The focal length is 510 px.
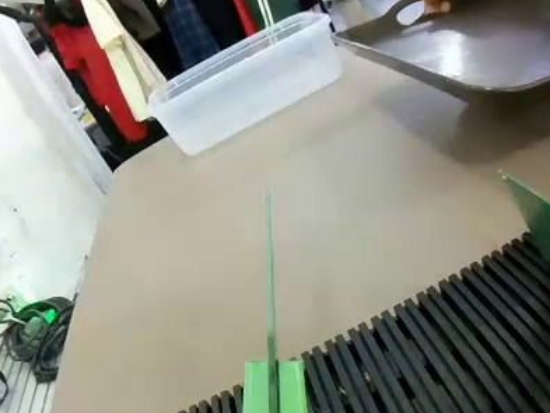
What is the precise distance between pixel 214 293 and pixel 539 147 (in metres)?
0.316

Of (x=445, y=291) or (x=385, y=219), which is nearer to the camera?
(x=445, y=291)

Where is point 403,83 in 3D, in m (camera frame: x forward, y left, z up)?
(0.683, -0.180, 0.175)

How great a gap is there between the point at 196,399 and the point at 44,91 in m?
2.054

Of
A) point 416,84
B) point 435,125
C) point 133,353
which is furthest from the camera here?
point 416,84

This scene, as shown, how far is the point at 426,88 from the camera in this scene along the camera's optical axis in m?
0.627

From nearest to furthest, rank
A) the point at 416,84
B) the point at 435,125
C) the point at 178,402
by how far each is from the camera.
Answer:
the point at 178,402 < the point at 435,125 < the point at 416,84

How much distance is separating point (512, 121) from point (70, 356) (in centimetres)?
49.8

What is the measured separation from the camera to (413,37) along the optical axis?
0.626 metres

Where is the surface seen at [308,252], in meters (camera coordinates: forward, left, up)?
(0.426, -0.028, -0.039)

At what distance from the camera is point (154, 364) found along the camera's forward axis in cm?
38.6

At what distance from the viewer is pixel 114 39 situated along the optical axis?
1800 millimetres

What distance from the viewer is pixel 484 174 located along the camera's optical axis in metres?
0.407

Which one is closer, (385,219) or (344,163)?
(385,219)

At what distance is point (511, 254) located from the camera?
11.36 inches

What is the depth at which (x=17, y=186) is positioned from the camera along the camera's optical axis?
72.68 inches

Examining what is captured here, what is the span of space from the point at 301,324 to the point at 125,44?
174.1 cm

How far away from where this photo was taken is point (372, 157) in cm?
52.5

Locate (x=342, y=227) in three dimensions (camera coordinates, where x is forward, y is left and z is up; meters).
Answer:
(0.438, -0.059, -0.018)

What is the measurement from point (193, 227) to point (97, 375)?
0.728ft

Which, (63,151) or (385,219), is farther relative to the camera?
(63,151)

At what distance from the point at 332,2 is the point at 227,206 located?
289.9 centimetres

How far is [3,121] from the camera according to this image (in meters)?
1.760
